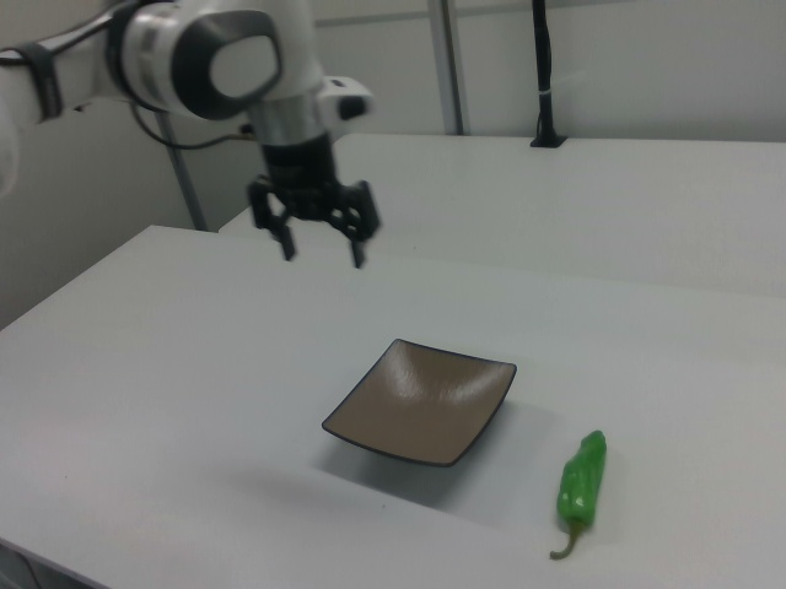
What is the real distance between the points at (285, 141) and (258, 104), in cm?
4.4
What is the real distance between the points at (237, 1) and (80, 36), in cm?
15.0
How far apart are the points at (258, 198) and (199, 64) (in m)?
0.236
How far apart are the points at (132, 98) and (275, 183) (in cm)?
16.5
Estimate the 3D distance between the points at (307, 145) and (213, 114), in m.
0.131
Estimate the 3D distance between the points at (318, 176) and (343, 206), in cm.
6.6
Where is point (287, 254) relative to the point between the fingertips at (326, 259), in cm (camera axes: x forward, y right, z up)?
0.4, -4.5, 0.6
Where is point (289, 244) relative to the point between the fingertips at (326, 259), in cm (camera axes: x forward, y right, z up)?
0.4, -4.4, 1.8
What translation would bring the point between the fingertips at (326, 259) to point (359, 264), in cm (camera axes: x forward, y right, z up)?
-2.9, 4.0, -0.7
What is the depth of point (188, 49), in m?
0.618
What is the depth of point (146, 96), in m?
0.669
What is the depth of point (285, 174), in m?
0.773
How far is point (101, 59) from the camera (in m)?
0.677
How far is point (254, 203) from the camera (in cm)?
84.8
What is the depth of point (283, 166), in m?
0.767
